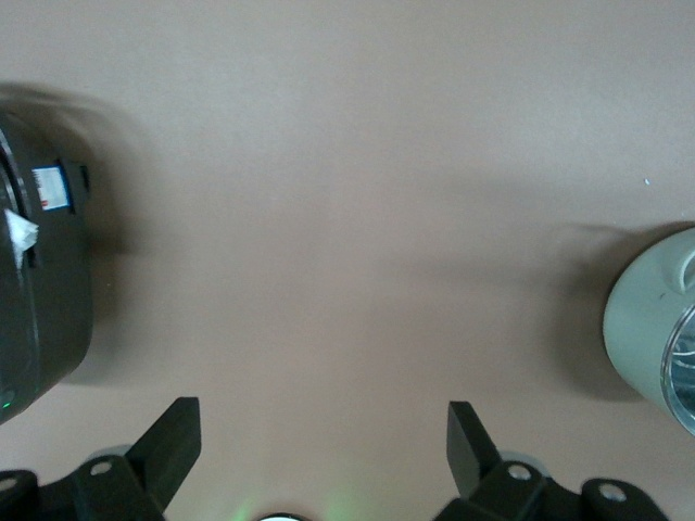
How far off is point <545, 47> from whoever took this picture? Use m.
Roughly 0.489 metres
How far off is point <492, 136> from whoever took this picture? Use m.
Roughly 0.519 metres
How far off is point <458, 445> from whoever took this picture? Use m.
Roughly 0.138 metres
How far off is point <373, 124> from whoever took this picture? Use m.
Roughly 0.518 metres
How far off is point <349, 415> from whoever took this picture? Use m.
Roughly 0.637 metres
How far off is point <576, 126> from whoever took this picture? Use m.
Roughly 0.513 metres
